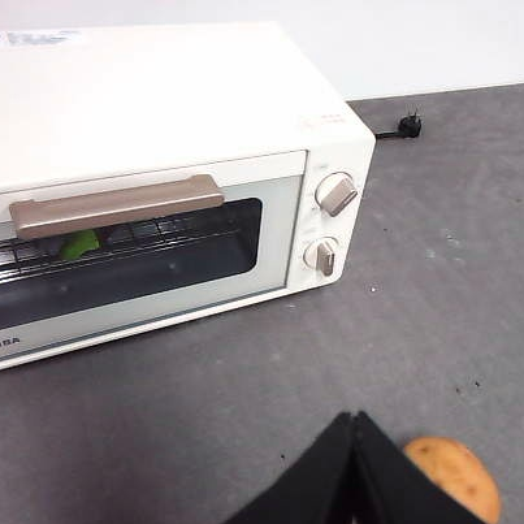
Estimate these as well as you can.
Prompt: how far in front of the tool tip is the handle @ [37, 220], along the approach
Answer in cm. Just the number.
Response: 26.3

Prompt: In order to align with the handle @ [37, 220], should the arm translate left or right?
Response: left

